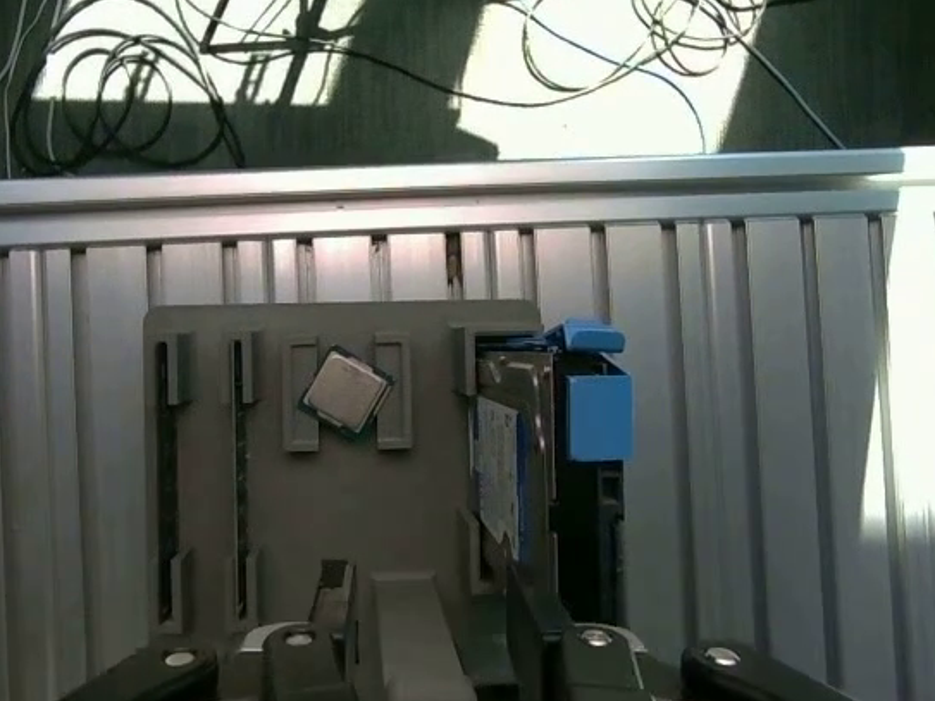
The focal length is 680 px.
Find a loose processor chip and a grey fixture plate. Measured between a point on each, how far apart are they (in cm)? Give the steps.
Loose processor chip: at (345, 393), depth: about 34.3 cm
Grey fixture plate: at (345, 522), depth: about 35.2 cm
Difference in the image plane: about 6.8 cm
Depth difference = 35.2 - 34.3 = 0.9 cm
Distance = sqrt(difference in the image plane^2 + depth difference^2) = sqrt(6.8^2 + 0.9^2) = 6.9 cm
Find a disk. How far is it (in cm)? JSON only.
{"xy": [508, 472], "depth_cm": 26.7}
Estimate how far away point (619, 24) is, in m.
1.143
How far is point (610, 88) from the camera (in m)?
1.137
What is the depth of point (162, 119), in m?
1.104
